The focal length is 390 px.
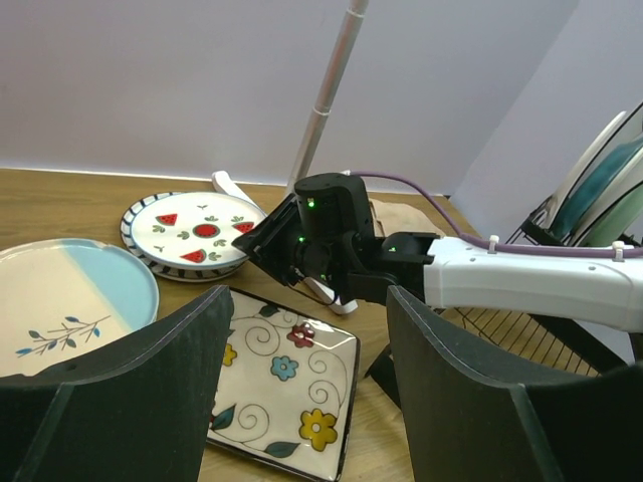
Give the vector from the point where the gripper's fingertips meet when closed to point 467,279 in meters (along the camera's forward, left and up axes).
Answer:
(0.207, -0.137, -0.012)

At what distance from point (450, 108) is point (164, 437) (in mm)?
919

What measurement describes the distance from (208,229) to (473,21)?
631 millimetres

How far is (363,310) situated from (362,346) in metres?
0.074

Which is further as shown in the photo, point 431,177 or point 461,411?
point 431,177

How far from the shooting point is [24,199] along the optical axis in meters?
0.579

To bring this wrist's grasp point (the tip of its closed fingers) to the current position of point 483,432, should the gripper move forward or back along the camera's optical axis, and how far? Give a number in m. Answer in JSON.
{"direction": "back", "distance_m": 0.089}

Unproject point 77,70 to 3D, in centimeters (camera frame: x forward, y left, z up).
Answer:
(56.6, 35.9, 25.5)

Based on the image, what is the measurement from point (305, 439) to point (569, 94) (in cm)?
86.3

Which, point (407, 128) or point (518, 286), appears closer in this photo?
point (518, 286)

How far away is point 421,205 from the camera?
98.7 cm

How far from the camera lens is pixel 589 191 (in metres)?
0.478

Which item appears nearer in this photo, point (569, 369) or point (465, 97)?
point (569, 369)

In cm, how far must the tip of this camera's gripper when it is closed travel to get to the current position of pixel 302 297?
47.9

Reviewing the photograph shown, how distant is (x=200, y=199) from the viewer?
681 mm

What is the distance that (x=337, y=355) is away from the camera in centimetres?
54.7

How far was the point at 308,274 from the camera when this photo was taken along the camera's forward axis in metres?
0.462

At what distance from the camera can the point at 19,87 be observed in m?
0.555

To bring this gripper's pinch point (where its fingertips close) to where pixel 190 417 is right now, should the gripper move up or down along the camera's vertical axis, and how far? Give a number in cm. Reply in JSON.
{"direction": "down", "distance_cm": 2.7}

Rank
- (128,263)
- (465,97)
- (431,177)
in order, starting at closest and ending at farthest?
(128,263) < (465,97) < (431,177)

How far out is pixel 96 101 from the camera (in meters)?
0.604

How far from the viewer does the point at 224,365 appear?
1.590 feet

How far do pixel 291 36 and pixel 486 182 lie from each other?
2.039ft

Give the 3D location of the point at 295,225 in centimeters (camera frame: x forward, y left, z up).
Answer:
(48.3, 3.5, 2.5)

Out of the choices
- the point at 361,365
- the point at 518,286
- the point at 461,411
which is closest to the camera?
the point at 461,411

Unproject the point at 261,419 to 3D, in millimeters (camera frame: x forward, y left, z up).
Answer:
(449, 72, -199)

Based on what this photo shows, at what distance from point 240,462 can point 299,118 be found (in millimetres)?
586
